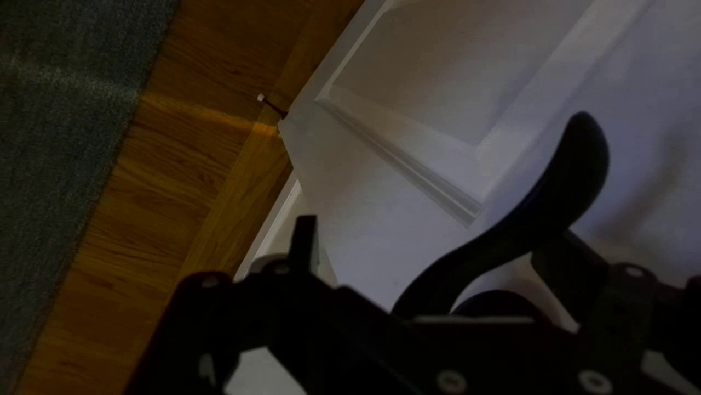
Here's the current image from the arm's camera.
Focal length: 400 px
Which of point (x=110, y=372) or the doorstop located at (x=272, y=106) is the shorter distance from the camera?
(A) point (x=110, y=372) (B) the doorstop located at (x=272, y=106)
B

